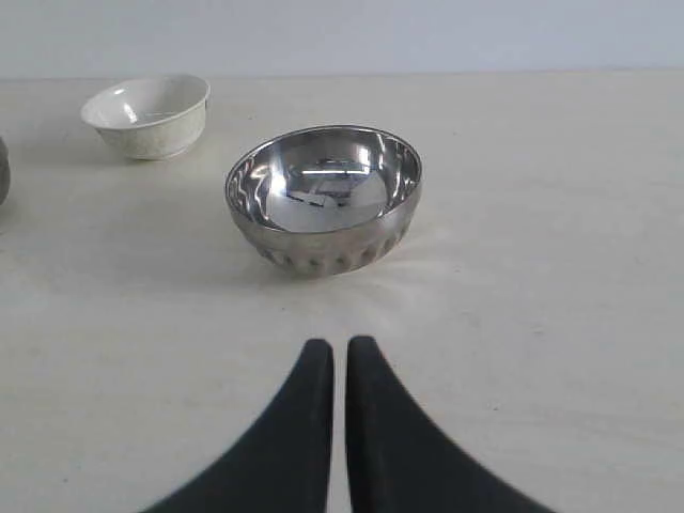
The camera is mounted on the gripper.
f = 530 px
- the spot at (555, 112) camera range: 0.542 meters
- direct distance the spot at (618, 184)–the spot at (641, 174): 0.026 meters
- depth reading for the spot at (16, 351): 0.349 meters
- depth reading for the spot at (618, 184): 0.434 meters
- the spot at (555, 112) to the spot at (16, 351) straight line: 0.514 meters
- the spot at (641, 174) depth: 0.441 meters
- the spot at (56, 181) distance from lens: 0.523 meters
